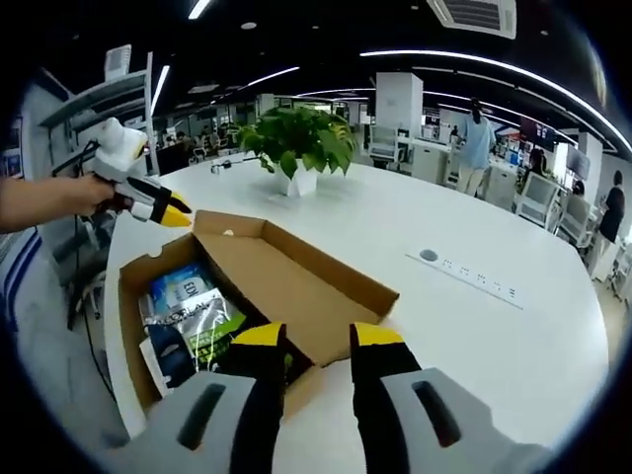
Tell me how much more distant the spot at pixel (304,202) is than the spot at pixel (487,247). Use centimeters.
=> 22.0 centimeters
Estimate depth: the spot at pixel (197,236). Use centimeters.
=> 29.5 centimeters
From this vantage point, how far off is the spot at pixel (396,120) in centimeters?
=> 450.3 centimeters
